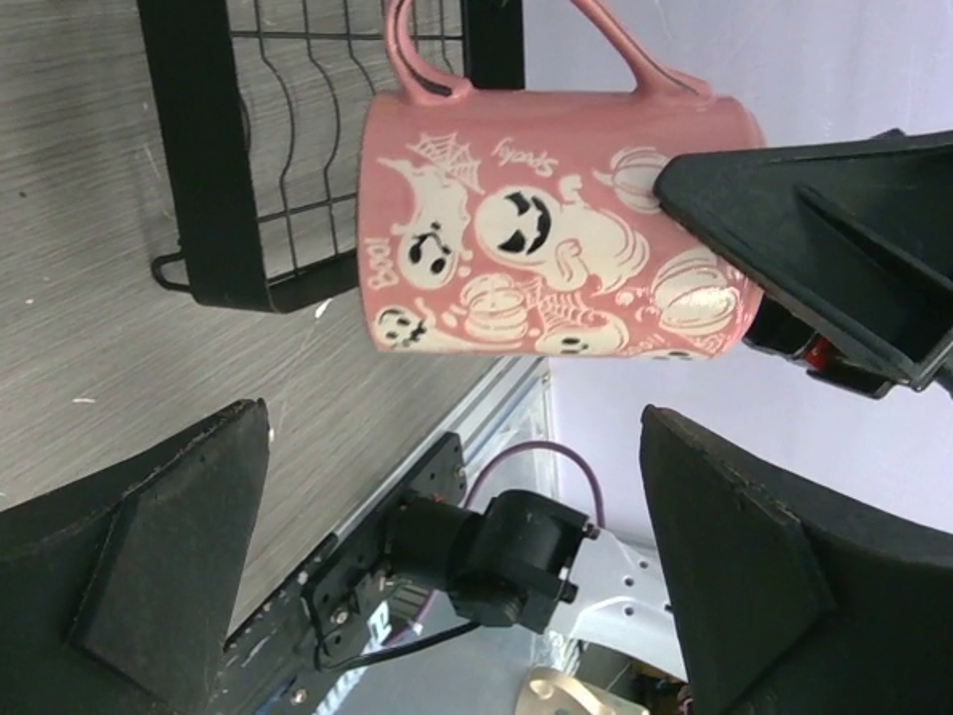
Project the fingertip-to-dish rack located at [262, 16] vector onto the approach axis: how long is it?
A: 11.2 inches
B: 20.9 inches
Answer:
A: 11.2 inches
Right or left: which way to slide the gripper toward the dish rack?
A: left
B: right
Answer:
A: left
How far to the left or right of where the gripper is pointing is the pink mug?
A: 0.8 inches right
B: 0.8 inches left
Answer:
A: 0.8 inches right
